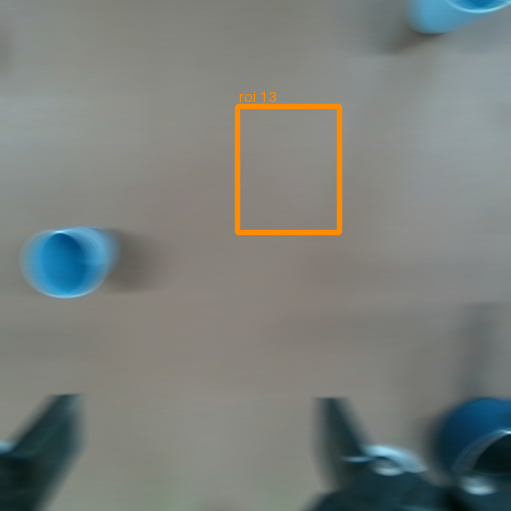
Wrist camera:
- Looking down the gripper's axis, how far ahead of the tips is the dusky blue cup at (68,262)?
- 0.372 meters.
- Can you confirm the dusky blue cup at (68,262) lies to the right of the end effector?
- No.
